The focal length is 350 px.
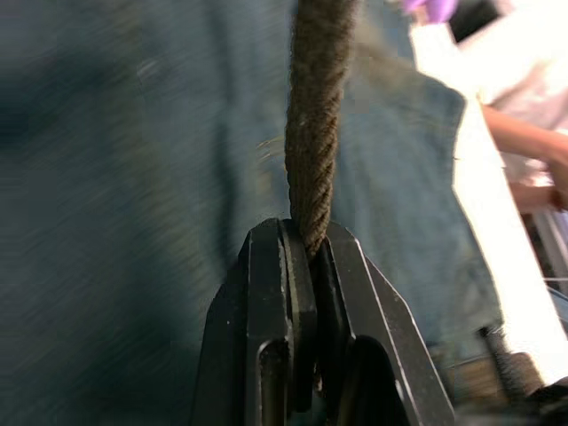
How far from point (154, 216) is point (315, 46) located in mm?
84

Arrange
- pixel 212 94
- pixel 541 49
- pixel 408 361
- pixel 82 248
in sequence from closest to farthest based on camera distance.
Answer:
pixel 408 361
pixel 82 248
pixel 212 94
pixel 541 49

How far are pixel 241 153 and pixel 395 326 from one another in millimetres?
111

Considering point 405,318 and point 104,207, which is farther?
point 104,207

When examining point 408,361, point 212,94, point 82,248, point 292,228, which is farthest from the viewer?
point 212,94

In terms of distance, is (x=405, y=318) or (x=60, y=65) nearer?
(x=405, y=318)

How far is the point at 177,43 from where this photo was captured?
0.148m

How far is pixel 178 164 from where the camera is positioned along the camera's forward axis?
0.135 metres

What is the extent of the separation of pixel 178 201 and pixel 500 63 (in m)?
0.835

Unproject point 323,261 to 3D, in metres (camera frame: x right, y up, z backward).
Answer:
(0.008, -0.010, -0.071)

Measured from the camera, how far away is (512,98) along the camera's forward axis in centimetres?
76.8

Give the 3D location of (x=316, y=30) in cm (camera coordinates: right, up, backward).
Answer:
(0.6, 3.3, -6.3)

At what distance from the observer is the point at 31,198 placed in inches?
4.07

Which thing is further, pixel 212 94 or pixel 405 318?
pixel 212 94

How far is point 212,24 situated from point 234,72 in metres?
0.025

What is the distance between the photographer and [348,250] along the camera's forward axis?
0.071m

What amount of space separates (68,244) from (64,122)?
1.63 inches

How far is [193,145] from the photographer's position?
0.141 metres

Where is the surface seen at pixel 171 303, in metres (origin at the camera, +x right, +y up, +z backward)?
(-0.038, -0.031, -0.117)

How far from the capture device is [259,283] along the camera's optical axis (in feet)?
0.209

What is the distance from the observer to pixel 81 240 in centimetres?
10.7

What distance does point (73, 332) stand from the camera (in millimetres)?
100

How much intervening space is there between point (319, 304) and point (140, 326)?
0.069 metres
